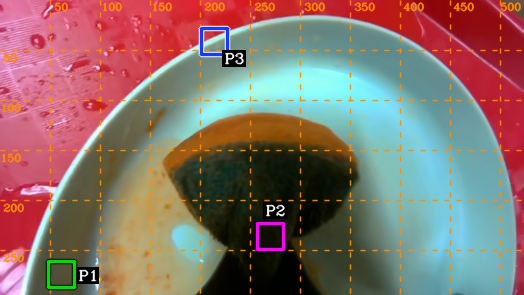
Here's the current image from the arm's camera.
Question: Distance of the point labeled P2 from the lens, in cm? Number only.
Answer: 7.4

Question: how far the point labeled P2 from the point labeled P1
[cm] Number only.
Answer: 6.7

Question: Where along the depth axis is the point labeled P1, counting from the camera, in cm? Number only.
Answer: 8.2

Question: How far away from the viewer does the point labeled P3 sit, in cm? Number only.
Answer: 9.0

